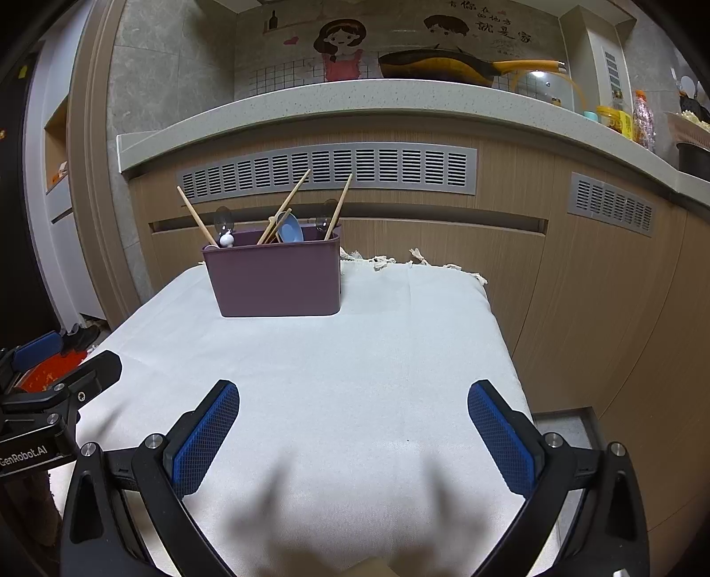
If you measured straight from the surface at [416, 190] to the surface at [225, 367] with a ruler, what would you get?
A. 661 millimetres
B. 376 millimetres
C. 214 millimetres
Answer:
B. 376 millimetres
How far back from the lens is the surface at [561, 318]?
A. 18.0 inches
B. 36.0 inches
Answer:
A. 18.0 inches
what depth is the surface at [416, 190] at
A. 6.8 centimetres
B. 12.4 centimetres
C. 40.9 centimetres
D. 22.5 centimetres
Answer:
C. 40.9 centimetres
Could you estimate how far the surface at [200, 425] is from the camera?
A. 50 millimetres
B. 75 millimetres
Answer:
B. 75 millimetres
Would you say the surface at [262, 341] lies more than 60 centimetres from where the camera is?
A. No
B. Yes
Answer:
A. No
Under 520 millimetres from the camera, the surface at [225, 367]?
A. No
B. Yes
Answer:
B. Yes
